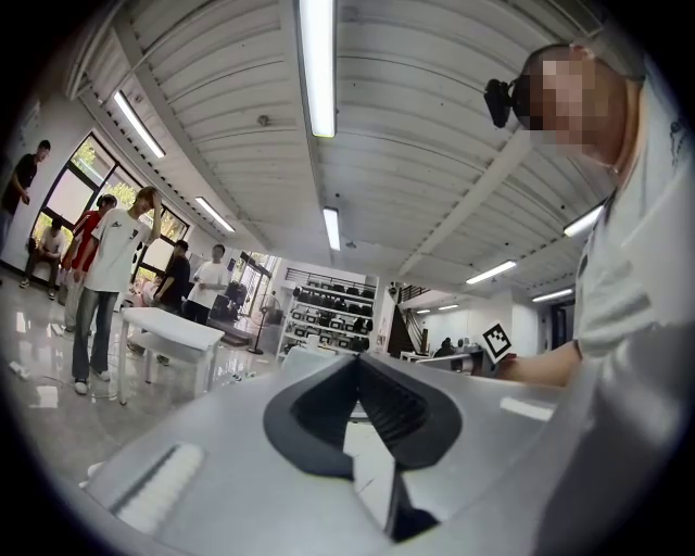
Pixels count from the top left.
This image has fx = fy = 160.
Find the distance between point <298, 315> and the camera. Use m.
around 3.756 metres

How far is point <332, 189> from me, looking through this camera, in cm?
around 218.4 centimetres

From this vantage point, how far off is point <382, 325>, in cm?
around 566.2 centimetres

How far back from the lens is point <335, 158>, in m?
around 1.680 metres

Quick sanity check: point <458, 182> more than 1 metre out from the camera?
yes

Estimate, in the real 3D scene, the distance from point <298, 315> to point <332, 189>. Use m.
around 2.869 metres

